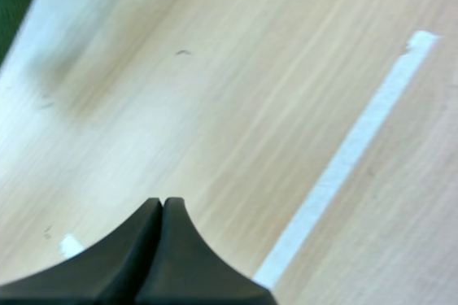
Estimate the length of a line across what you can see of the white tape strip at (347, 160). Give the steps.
Actual size ≈ 1.3 cm
Edge pixels: (336, 152), (355, 165)
Size in pixels = sqrt((355 - 336)^2 + (165 - 152)^2) = 23 px
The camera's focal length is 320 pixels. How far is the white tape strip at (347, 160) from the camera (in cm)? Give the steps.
Depth = focal length * actual size / size in pixels = 320 * 1.3 / 23 = 18.1 cm
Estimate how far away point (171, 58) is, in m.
0.227
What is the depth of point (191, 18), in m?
0.232
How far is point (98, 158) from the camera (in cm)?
22.1
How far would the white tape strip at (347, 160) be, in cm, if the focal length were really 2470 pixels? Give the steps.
Depth = focal length * actual size / size in pixels = 2470 * 1.3 / 23 = 139.6 cm
